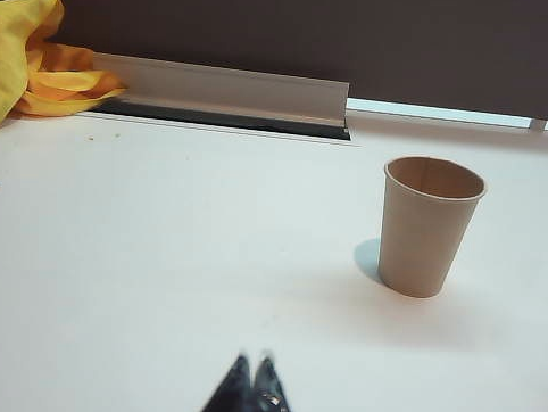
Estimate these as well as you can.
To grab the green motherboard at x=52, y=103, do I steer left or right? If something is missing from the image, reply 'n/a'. n/a
Give the pixel coordinates of a tan cup. If something is missing from the image, reply 'n/a'. x=429, y=224
